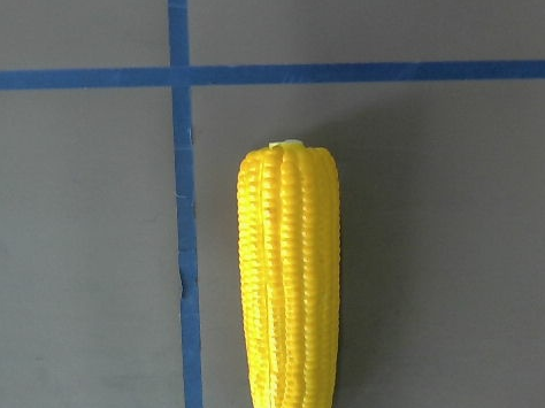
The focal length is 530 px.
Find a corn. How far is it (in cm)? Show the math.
Location: (290, 316)
Edge pixels: (243, 318), (339, 316)
Size in pixels = √((339 − 243)² + (318 − 316)²) = 96 px
Actual size ≈ 4.8 cm
Depth = focal length × actual size ÷ size in pixels = 530 × 4.8 ÷ 96 = 26.5 cm
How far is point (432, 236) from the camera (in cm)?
29.4
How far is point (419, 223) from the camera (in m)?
0.29
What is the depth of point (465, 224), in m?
0.29
